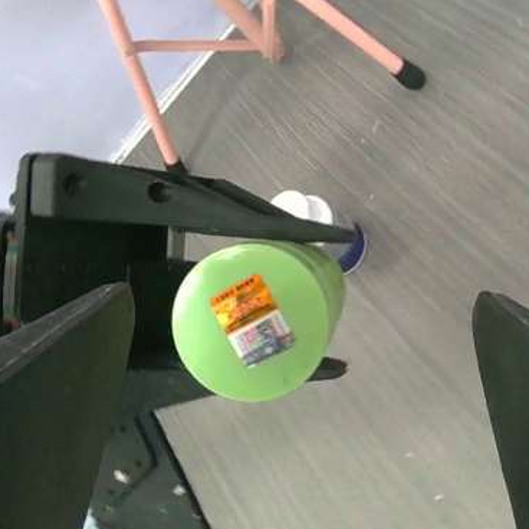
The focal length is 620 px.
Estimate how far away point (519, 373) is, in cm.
11.7
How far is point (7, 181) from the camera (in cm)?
76.8
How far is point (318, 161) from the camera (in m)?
0.58
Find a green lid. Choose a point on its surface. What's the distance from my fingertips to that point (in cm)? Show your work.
Where the fingertips would meet: at (296, 301), depth ≈ 14.9 cm
Green lid: at (266, 286), depth ≈ 19.0 cm
Ahead = object depth − fingertip depth = 19.0 − 14.9 = 4.1 cm
Right of the fingertips ≈ -1.0 cm
Down from the fingertips ≈ 0.0 cm
Total distance = √(ahead² + right² + down²) = √(4.1² + (-1.0)² + 0.0²) = 4.2 cm
